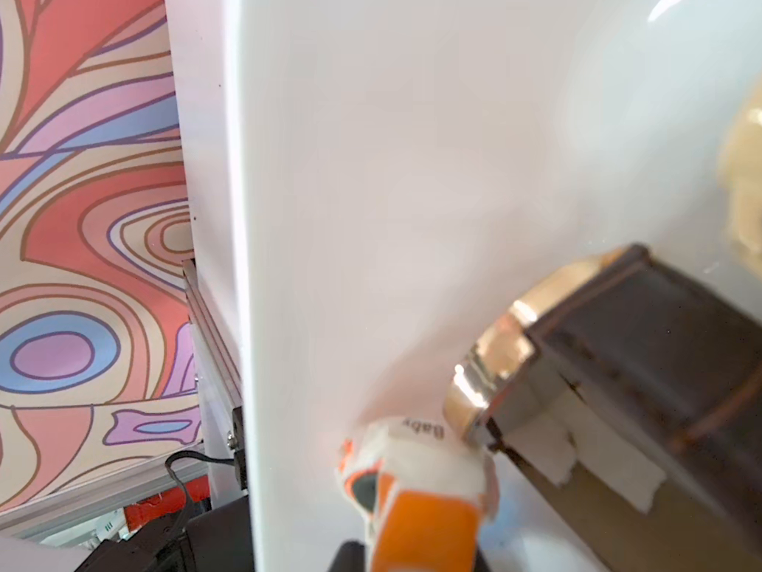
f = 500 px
depth at the white-and-orange watch at (420, 553) ... 0.082 m
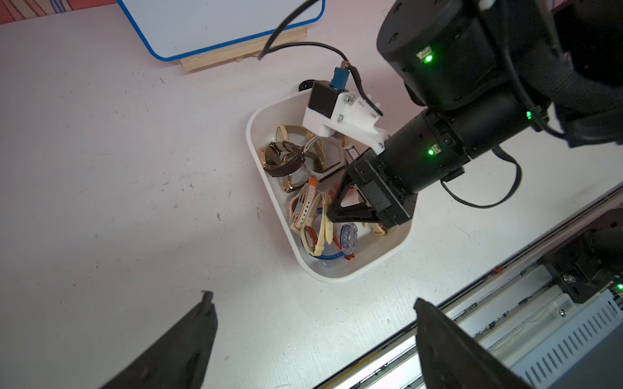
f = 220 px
depth at the cream watch at (326, 226) ... 0.273 m
